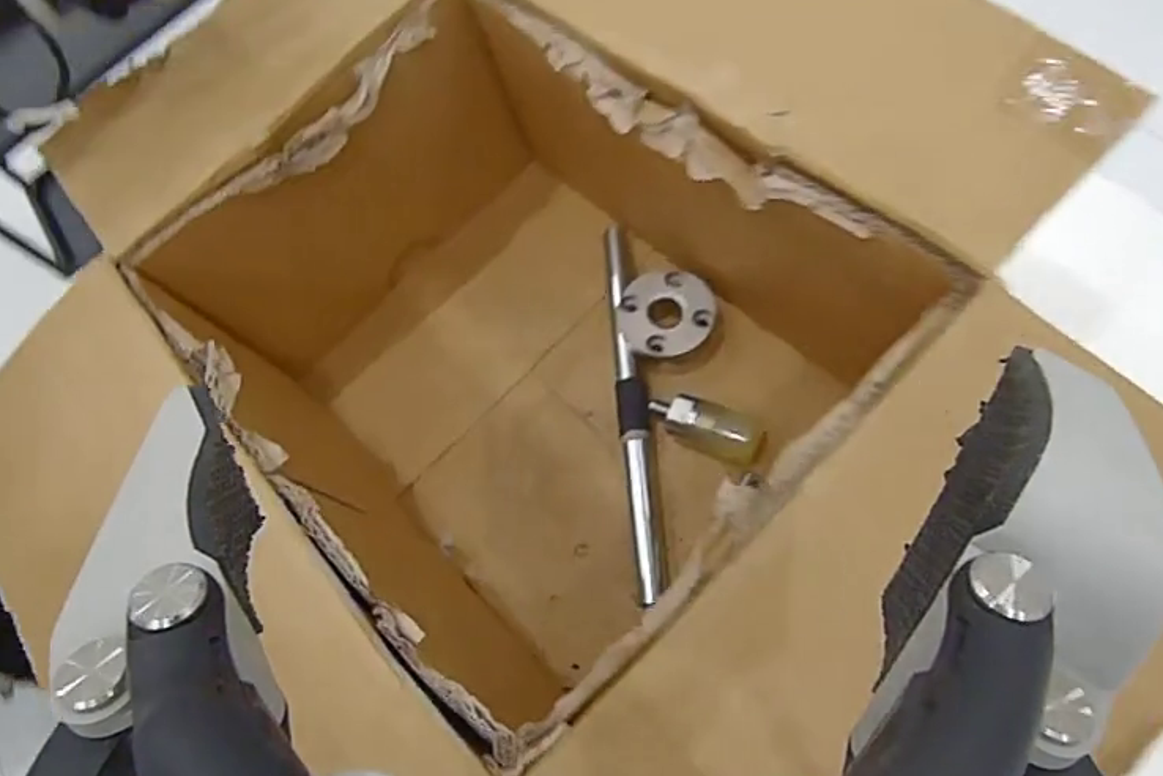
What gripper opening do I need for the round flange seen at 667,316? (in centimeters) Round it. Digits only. 6
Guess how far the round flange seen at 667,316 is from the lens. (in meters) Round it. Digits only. 0.45
